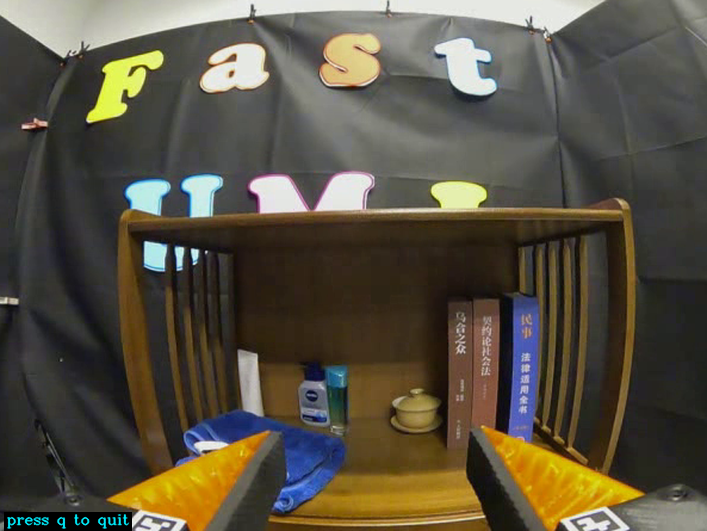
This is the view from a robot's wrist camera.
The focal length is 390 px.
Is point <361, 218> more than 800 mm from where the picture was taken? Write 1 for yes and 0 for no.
0
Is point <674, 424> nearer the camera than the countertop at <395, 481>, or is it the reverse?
the countertop at <395, 481>
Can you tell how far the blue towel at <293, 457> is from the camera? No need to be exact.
429 mm
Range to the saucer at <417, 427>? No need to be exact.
594 mm
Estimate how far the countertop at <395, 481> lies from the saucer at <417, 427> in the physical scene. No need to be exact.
162 mm
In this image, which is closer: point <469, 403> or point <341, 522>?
point <341, 522>
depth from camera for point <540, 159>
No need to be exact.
996 mm
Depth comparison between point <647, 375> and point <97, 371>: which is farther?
point <97, 371>
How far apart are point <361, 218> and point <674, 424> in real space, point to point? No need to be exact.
954 mm
